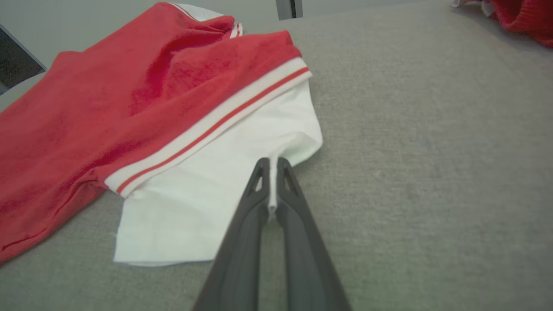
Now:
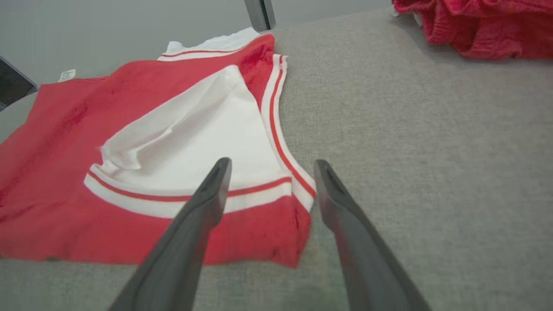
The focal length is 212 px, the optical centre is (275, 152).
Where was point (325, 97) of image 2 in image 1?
[406, 76]
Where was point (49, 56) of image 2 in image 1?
[60, 37]
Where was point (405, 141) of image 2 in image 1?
[512, 123]
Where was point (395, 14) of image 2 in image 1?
[455, 4]
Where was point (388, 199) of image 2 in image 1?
[510, 183]
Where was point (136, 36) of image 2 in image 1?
hidden
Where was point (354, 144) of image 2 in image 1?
[455, 123]
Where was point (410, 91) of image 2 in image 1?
[500, 74]
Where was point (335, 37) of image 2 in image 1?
[396, 21]
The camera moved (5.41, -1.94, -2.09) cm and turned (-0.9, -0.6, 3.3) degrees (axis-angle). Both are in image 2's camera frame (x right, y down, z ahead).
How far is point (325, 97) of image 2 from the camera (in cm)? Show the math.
Same point in image 1: (406, 76)
Lens distortion: small
Without the rotation = (406, 76) rotated by (0.9, 0.6, -3.3) degrees = (405, 64)
Shift in x = 405 - 325 = 80 px
Pixels from centre = 405 - 275 = 130 px
Depth = (focal length * move right - pixels from centre * move ahead) / shift = (212 * 5.41 - 130 * (-2.09)) / 80 = (1146.92 - (-271.7)) / 80 = 1418.62 / 80 = 17.7 cm
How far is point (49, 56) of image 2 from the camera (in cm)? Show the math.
Same point in image 1: (60, 37)
Lens distortion: too large to triangulate
Depth ≈ 71.4 cm
